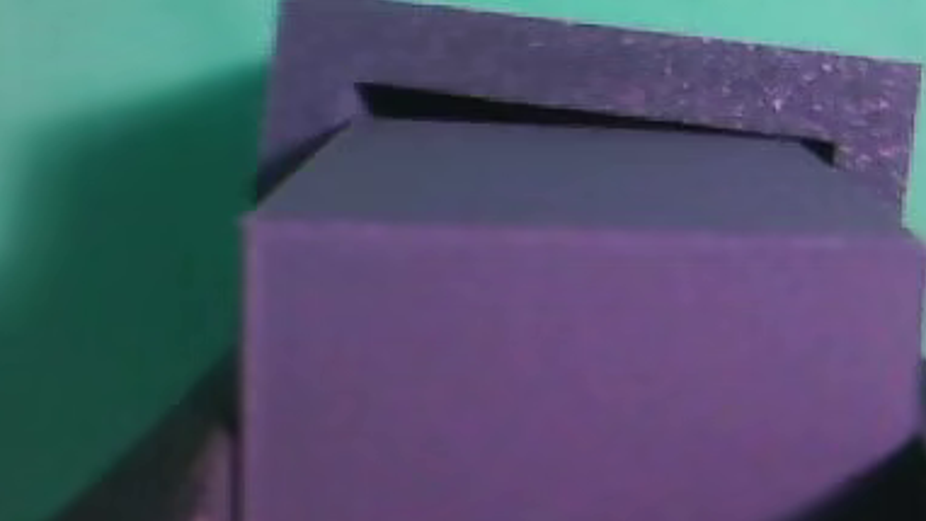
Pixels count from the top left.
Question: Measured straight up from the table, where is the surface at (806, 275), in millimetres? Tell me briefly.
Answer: Its height is 133 mm.

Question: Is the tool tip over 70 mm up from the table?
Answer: Yes

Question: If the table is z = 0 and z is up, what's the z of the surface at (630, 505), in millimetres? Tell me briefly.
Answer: Its height is 134 mm.

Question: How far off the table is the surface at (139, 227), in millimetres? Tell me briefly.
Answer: It's 0 mm up.

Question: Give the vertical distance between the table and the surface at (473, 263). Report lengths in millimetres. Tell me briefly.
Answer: It's 138 mm up.

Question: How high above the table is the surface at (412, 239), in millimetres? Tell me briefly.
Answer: It's 140 mm up.

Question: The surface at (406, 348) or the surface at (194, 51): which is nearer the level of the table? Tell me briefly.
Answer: The surface at (194, 51) is lower.

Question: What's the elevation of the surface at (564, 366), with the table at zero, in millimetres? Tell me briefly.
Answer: Its height is 136 mm.

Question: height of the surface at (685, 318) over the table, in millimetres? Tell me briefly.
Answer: Its height is 135 mm.

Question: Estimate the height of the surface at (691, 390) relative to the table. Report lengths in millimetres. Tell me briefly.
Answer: Its height is 134 mm.

